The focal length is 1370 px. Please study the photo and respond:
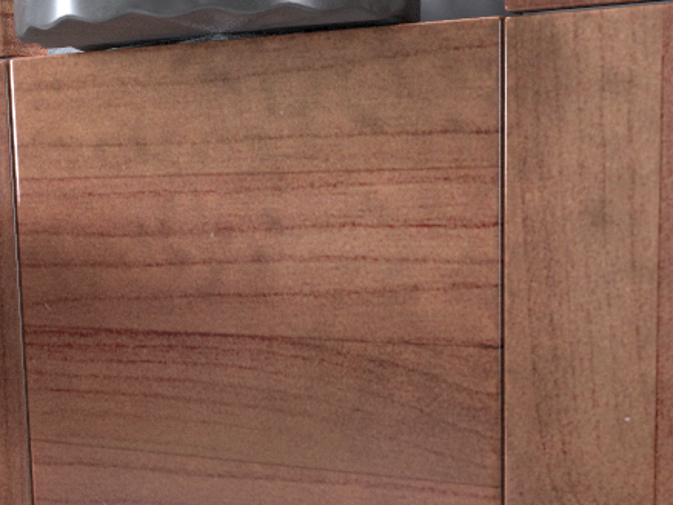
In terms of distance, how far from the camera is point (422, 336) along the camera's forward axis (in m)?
0.72

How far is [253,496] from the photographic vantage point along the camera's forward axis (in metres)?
0.77

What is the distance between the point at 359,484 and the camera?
740 millimetres

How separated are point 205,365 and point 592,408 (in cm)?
23

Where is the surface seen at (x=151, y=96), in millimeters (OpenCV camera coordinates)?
(-106, -89, 785)

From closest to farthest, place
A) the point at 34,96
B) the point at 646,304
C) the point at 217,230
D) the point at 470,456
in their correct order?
the point at 646,304
the point at 470,456
the point at 217,230
the point at 34,96

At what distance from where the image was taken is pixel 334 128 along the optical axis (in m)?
0.73

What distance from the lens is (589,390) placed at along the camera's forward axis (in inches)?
26.7

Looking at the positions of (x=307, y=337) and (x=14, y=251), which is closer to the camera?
(x=307, y=337)

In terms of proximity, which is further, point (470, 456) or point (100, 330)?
point (100, 330)

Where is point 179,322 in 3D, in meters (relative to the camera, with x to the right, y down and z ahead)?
(-0.09, 0.04, 0.79)

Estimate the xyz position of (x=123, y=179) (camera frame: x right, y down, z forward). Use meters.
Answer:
(-0.12, -0.04, 0.80)

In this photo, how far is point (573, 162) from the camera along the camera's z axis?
0.68 metres

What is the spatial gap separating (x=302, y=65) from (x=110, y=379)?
0.22 m

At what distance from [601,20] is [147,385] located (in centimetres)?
33

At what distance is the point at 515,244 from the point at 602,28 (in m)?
0.11

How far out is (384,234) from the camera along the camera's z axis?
724 mm

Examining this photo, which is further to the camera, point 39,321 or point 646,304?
point 39,321

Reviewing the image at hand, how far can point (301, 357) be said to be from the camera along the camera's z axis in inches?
29.6

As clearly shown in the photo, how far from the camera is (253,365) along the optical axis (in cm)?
77

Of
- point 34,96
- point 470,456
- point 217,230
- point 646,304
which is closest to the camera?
point 646,304

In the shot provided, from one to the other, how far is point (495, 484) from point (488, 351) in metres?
0.07

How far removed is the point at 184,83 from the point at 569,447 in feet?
0.96
